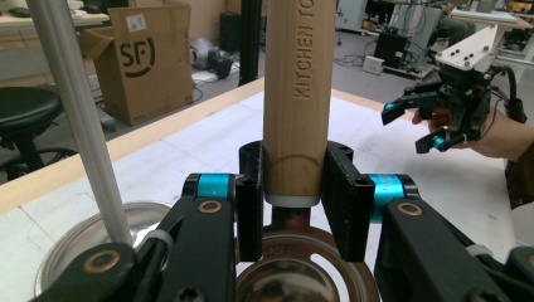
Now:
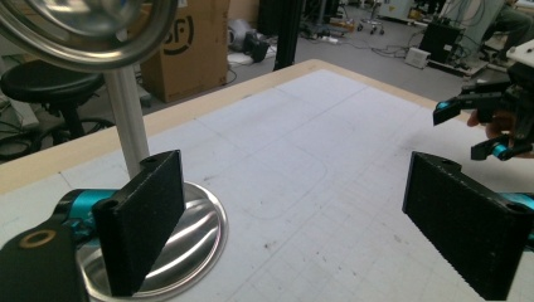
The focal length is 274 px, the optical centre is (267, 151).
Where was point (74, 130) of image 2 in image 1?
[32, 162]
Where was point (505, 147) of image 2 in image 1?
[443, 140]
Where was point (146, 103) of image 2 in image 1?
[110, 128]
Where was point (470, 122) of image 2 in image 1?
[414, 120]
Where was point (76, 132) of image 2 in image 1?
[34, 164]
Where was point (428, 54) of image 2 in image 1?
[383, 61]
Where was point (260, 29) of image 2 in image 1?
[222, 46]
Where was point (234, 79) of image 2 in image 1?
[201, 97]
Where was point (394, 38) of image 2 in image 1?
[351, 48]
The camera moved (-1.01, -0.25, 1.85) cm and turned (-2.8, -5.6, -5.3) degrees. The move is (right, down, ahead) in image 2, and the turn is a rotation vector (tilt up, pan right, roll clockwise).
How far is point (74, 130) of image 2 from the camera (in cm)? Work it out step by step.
Same point in image 1: (32, 162)
Lens distortion: small
Corrected for the turn = (32, 162) rotated by (2.8, 5.6, 5.3) degrees = (75, 129)
Disparity in x = 75 - 74 = 1 px, too small to triangulate
Depth ~ 114.5 cm
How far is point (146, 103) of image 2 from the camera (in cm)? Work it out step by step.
Same point in image 1: (110, 128)
Lens distortion: small
Corrected for the turn = (110, 128) rotated by (2.8, 5.6, 5.3) degrees = (146, 103)
Disparity in x = 146 - 146 = 0 px, too small to triangulate
Depth ~ 175.5 cm
